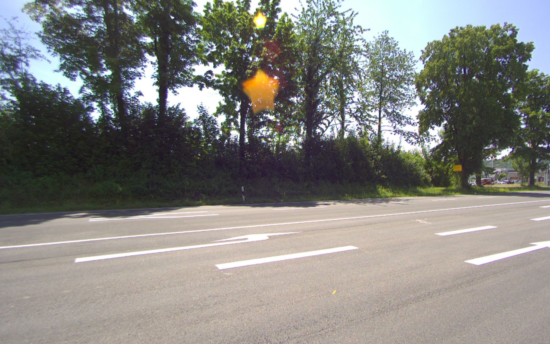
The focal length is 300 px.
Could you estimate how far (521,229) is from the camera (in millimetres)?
8331

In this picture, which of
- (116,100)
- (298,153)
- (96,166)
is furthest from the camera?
(298,153)

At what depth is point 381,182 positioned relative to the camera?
2935 centimetres

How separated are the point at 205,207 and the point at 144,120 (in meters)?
8.52

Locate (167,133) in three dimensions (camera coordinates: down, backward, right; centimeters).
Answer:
(-236, -1908, -679)

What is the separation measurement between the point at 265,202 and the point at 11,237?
36.1 feet

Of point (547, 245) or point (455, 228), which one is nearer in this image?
point (547, 245)

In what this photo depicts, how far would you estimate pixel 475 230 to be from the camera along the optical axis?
7898 millimetres

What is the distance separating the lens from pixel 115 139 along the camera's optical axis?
699 inches

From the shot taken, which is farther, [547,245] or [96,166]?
[96,166]

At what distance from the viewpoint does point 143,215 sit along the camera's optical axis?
1013 cm

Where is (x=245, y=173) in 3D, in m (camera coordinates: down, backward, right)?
(0.08, -21.12, -2.10)

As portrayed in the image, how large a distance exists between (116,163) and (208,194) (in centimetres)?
542

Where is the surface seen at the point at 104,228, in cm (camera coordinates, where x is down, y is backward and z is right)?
(137, -757, -427)

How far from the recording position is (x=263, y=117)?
23.3m

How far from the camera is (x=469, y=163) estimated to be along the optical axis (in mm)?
34314

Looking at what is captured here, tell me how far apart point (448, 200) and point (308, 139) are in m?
12.4

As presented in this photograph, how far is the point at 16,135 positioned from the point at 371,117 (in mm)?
24645

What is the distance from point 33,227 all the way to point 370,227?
8879mm

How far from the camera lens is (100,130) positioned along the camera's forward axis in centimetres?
1828

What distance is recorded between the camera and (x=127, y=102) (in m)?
19.2

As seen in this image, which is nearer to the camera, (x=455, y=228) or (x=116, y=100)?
(x=455, y=228)

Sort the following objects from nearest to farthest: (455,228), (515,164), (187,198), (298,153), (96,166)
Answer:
(455,228) → (187,198) → (96,166) → (298,153) → (515,164)
